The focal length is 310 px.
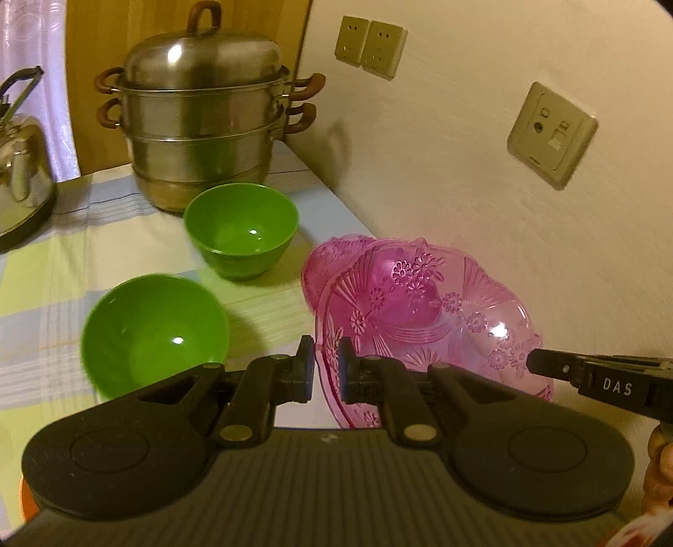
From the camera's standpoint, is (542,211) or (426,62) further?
(426,62)

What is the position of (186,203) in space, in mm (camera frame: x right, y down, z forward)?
(-219, -99, 446)

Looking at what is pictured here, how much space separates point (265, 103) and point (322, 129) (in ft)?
0.728

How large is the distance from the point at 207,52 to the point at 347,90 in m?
0.275

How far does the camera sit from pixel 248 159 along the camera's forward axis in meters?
0.451

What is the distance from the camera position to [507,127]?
28.9cm

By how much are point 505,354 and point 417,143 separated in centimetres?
32.5

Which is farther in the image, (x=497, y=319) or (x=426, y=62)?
(x=426, y=62)

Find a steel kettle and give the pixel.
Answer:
(21, 168)

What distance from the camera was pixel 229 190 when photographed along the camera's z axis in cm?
42.9

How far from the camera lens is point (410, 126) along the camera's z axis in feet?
1.363

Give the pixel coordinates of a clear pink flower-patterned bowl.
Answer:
(425, 320)

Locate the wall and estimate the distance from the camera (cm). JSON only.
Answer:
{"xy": [484, 189], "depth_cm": 34.4}

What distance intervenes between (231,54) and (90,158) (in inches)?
16.24

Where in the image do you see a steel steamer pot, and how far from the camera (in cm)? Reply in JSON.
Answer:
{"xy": [202, 114], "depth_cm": 35.8}

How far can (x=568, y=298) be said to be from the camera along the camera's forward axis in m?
0.273

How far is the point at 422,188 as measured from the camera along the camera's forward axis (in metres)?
0.432

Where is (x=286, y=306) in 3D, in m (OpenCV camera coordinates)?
(-0.053, 0.050, 0.396)

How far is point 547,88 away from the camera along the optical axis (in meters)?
0.227

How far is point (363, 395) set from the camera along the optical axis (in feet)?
0.312

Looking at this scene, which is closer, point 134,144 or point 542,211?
point 542,211
